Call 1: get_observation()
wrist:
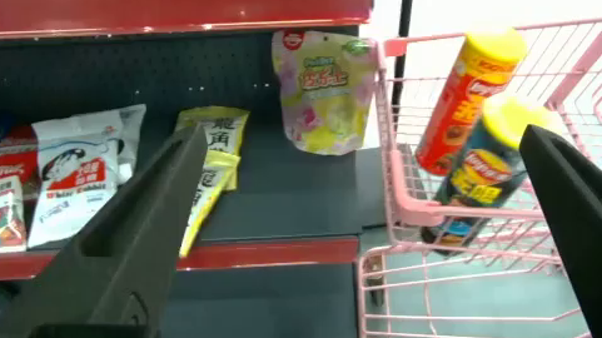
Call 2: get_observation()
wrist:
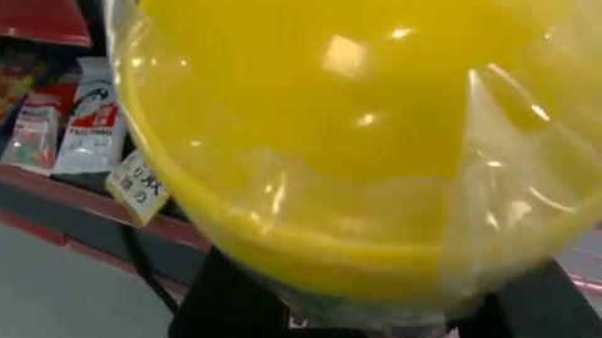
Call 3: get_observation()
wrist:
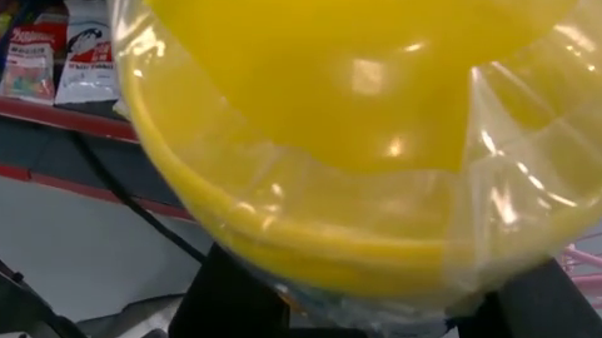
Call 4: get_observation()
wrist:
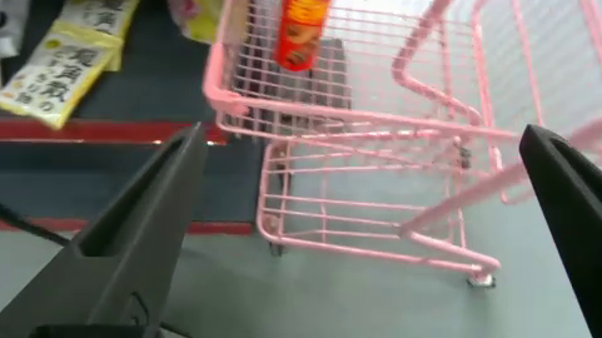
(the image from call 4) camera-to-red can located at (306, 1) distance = 51 cm
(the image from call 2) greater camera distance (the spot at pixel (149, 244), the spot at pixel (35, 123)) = the spot at pixel (149, 244)
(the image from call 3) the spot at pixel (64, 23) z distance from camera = 88 cm
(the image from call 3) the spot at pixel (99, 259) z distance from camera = 128 cm
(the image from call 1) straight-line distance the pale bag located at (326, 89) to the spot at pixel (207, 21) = 38 cm
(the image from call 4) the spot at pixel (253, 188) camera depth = 110 cm
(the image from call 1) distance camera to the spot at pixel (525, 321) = 105 cm
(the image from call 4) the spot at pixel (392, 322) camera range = 112 cm
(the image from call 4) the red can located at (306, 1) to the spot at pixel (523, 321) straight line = 107 cm
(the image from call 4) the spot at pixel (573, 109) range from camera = 138 cm
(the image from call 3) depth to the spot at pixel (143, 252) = 127 cm
